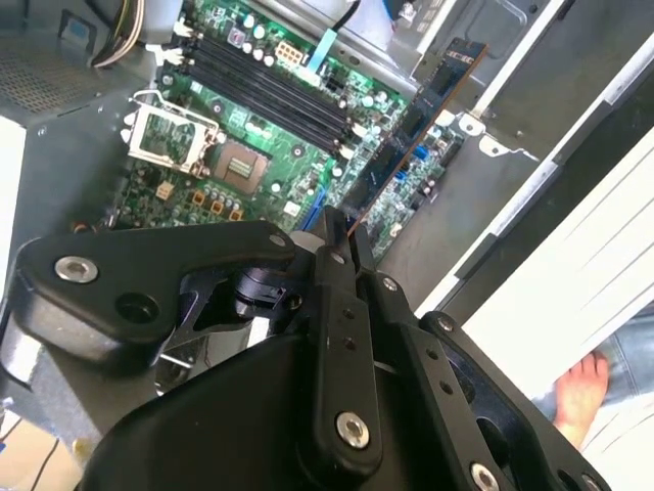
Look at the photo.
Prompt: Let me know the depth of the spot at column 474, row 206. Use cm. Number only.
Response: 28.6

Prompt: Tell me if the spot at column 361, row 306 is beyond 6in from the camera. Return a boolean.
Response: False

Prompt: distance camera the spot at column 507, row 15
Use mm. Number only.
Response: 303

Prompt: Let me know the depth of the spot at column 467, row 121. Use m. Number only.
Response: 0.194

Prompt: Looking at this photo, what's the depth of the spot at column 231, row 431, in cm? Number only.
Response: 6.1

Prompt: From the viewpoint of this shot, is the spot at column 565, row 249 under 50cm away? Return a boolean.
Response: True

